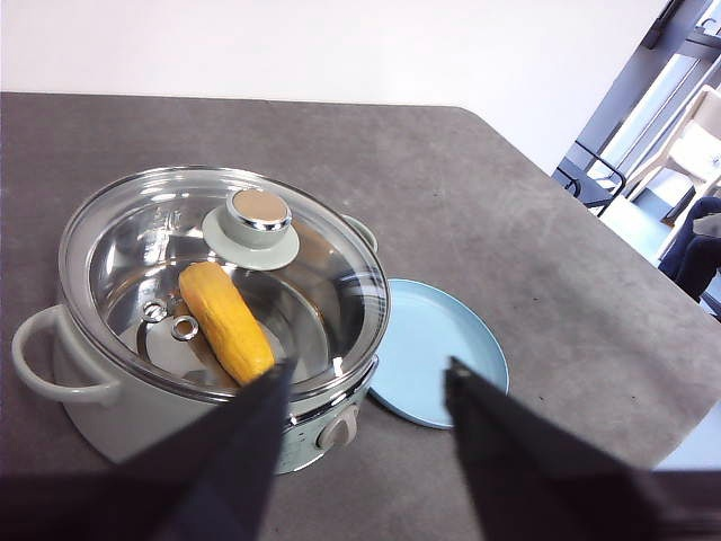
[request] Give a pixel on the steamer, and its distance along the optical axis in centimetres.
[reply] (100, 395), 30 centimeters
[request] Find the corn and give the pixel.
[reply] (227, 321)
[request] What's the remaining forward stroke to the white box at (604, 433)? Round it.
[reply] I can't find the white box in this picture.
